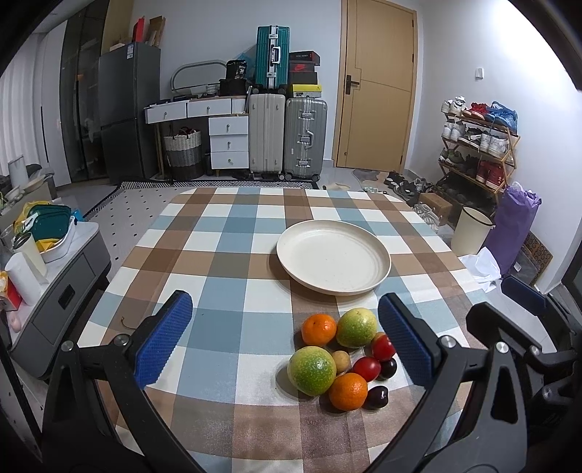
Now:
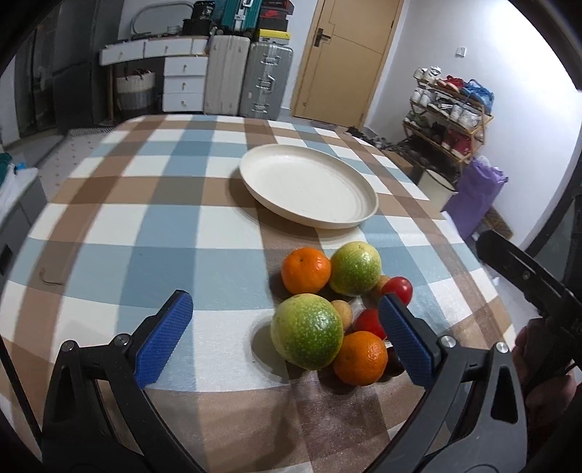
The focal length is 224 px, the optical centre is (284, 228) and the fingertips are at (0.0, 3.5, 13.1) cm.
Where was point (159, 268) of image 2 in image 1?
[216, 325]
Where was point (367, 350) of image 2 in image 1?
[349, 385]
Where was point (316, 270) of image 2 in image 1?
[323, 330]
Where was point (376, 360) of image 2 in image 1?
[355, 392]
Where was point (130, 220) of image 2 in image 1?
[193, 288]
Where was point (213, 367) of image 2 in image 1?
[247, 389]
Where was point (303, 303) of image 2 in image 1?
[307, 352]
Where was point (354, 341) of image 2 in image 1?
[342, 379]
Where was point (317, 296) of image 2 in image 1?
[319, 348]
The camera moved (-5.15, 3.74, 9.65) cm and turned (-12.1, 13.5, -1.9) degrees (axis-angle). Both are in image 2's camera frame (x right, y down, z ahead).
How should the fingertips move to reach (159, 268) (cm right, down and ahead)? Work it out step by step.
In image 1: (216, 325)
Lens distortion: too large to triangulate
Estimated depth ≈ 21.5 cm
Right of the camera ≈ -13.7 cm
Down from the camera ≈ 4.4 cm
Offset = (right, down, depth) - fingertips = (-13.7, 4.4, 21.5) - (0.0, 3.5, 13.1) = (-13.7, 0.9, 8.4) cm
Is that point where the fingertips would close? no
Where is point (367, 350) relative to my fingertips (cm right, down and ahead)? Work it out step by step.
In image 1: (349, 385)
Lens distortion: significant, but it mostly cancels in the depth
With the camera's turn undone = (349, 385) rotated by (12.1, -13.5, 1.9) degrees = (287, 320)
Disparity in x = 287 - 367 = -80 px
Pixels from centre = 287 - 284 = 3 px
Depth = (focal length · move right - pixels from centre · move ahead) / disparity = (224 · (-5.15) - 3 · 9.65) / (-80) = (-1153.6 - 28.95) / (-80) = -1182.55 / (-80) = 14.8 cm
Right of the camera ≈ 6.4 cm
Down from the camera ≈ 9.6 cm
Offset = (right, down, depth) - fingertips = (6.4, 9.6, 14.8) - (0.0, 3.5, 13.1) = (6.4, 6.1, 1.7) cm
Is that point where the fingertips would close? no
